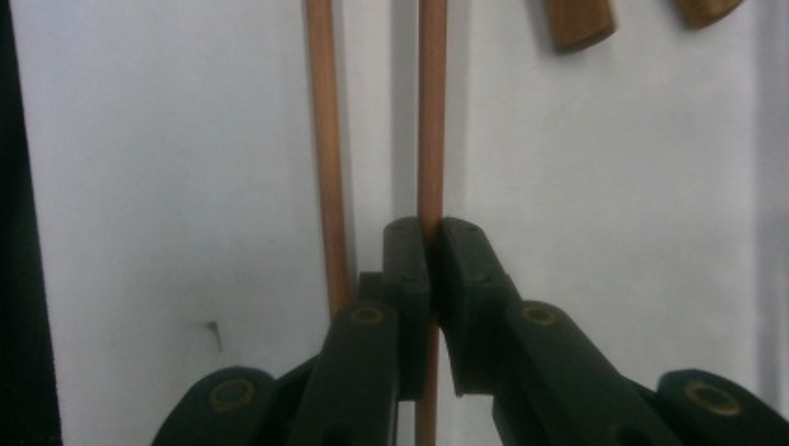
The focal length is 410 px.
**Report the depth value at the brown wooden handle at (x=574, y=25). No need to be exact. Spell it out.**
one hundred eleven millimetres

